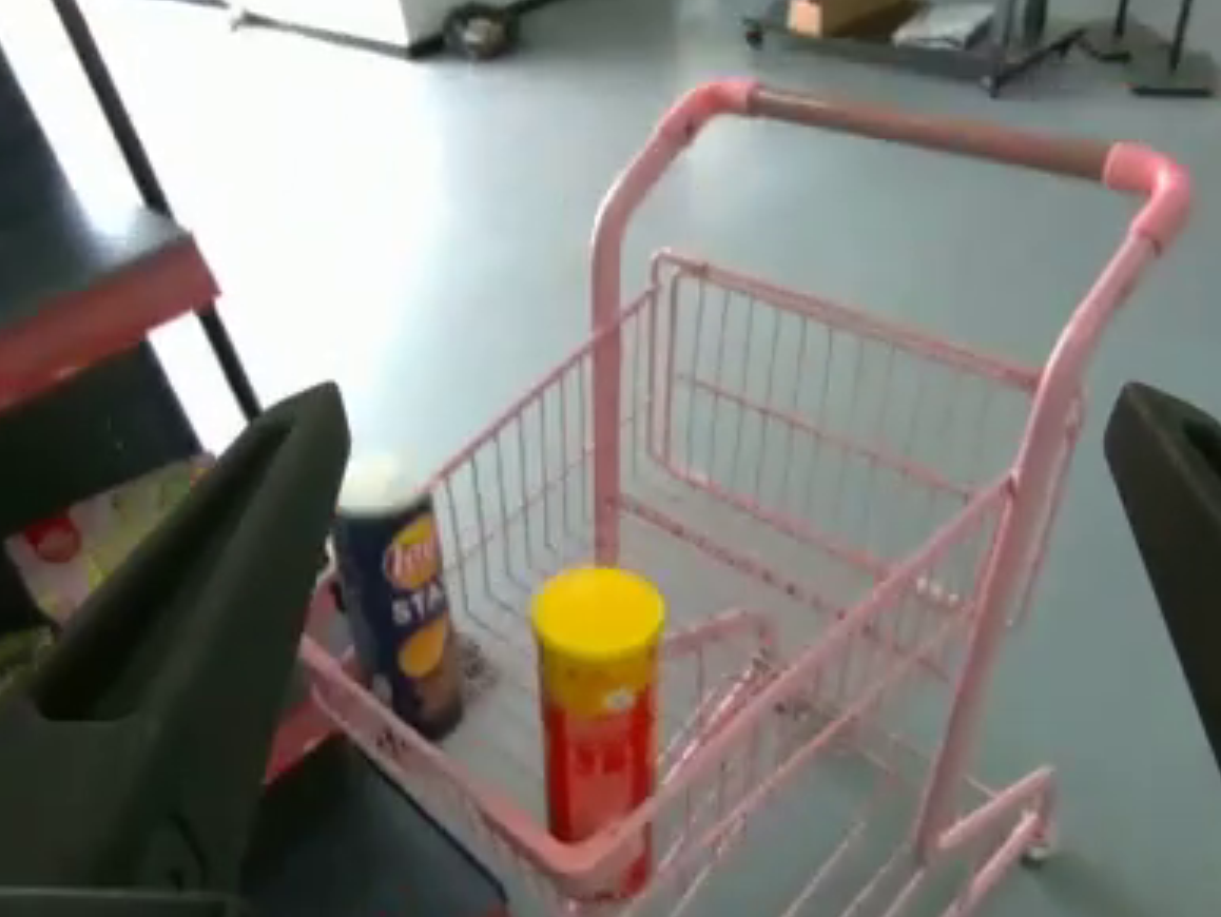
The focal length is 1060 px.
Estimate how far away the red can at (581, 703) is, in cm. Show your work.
True size ≈ 5.6 cm
Endpoints: (542, 703), (653, 703)
Size in pixels = 653 − 542 = 111 px
Depth = focal length × true size / size in pixels = 1060 × 5.6 / 111 = 53.5 cm
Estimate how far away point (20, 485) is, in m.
0.99
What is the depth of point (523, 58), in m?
3.62
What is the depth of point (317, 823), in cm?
126.1
